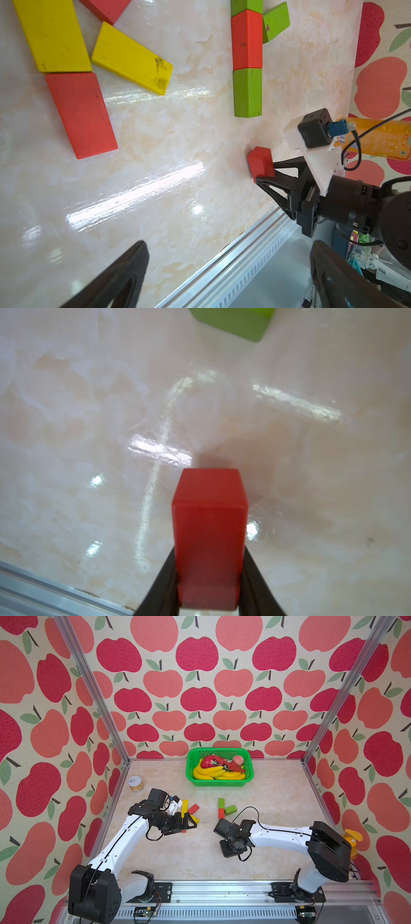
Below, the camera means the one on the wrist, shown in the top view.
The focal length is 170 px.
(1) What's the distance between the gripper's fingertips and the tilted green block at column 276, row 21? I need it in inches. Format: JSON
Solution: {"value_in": 10.6}
